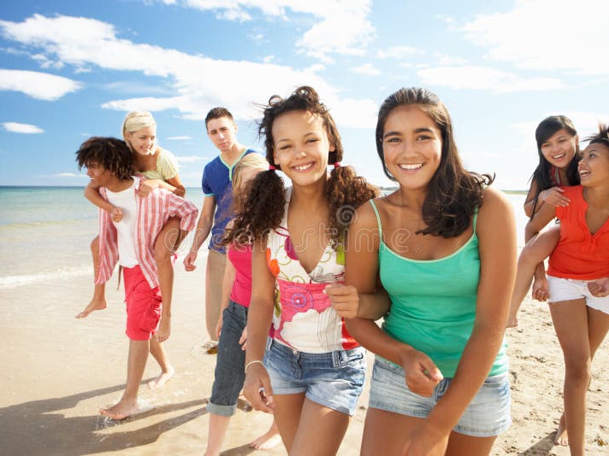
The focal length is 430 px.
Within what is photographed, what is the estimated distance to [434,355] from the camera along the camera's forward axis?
1.86 meters

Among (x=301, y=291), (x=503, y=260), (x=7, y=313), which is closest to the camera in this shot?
(x=503, y=260)

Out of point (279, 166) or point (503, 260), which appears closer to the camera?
point (503, 260)

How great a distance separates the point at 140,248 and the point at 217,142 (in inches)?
63.4

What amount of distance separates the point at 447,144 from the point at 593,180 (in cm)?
186

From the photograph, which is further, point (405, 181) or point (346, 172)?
point (346, 172)

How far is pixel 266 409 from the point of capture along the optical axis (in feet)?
6.64

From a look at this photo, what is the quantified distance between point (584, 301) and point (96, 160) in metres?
3.95

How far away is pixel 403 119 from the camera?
193cm

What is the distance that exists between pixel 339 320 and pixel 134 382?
2.33 m

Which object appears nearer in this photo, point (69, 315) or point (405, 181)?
point (405, 181)

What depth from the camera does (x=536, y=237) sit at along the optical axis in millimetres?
3637

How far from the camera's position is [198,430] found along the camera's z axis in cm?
342

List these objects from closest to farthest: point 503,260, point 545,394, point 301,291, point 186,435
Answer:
point 503,260, point 301,291, point 186,435, point 545,394

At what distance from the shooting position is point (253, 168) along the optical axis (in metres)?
2.95

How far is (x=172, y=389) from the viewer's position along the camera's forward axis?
13.3 feet

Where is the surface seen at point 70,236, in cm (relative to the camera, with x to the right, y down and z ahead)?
(-758, 29, 1362)

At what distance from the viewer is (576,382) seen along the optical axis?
2921mm

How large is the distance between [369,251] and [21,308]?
6.03 metres

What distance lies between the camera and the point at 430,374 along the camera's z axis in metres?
1.63

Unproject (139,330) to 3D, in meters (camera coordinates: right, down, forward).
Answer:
(-1.44, 0.89, 3.70)

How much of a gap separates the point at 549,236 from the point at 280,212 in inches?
95.1

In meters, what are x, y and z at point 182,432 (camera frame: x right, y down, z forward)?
(-0.98, 1.64, 3.39)
